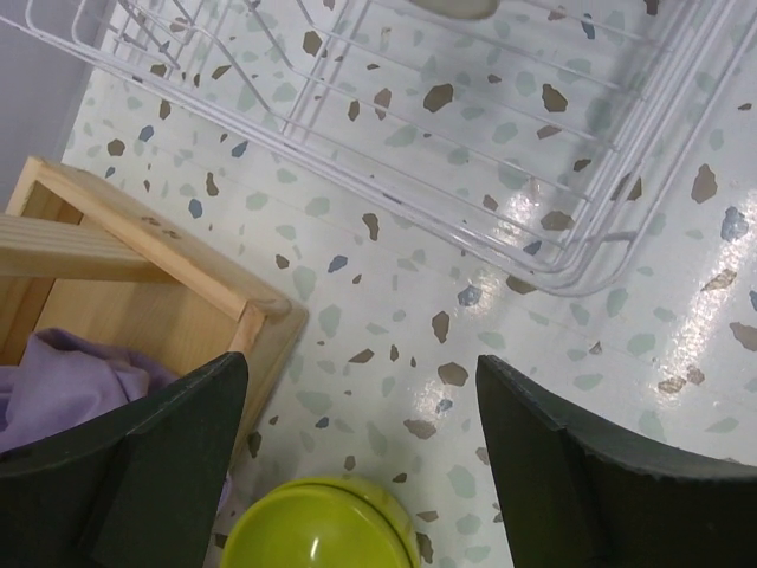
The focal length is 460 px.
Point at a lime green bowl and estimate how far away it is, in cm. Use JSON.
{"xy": [305, 525], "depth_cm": 27.2}
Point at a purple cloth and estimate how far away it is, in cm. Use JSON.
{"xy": [69, 379], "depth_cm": 26.1}
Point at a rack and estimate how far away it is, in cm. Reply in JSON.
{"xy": [416, 109], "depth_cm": 30.1}
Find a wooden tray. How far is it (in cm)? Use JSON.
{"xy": [122, 278], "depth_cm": 28.7}
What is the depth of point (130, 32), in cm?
37.7
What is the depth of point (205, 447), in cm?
11.3
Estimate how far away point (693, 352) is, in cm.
24.8
